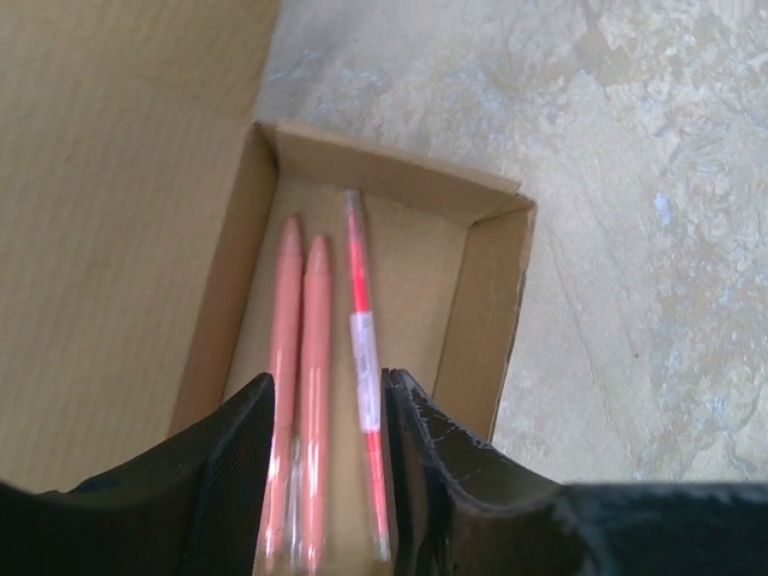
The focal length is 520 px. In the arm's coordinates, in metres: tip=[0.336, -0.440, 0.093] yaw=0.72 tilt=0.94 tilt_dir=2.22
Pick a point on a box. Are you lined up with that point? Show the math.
Box: at (72, 189)
Going straight down, the gripper lands at: (326, 365)
Error right in the picture ≈ -0.073 m
Error up in the picture ≈ 0.051 m
Picture right, in the arm's axes = (cos(yaw), sin(yaw)) = (cos(0.72), sin(0.72)) = (0.752, 0.659)
Picture up, in the arm's axes = (-sin(yaw), cos(yaw)) = (-0.659, 0.752)
Move = error right * picture right + error up * picture up = -0.073 * (0.752, 0.659) + 0.051 * (-0.659, 0.752) = (-0.089, -0.010) m
Goal = tip + move = (0.336, -0.440) + (-0.089, -0.010) = (0.247, -0.450) m
Distance to move = sqrt((-0.089)^2 + (-0.010)^2) = 0.090 m
Lined up (within 0.02 m)? 0.090 >= 0.02, so no
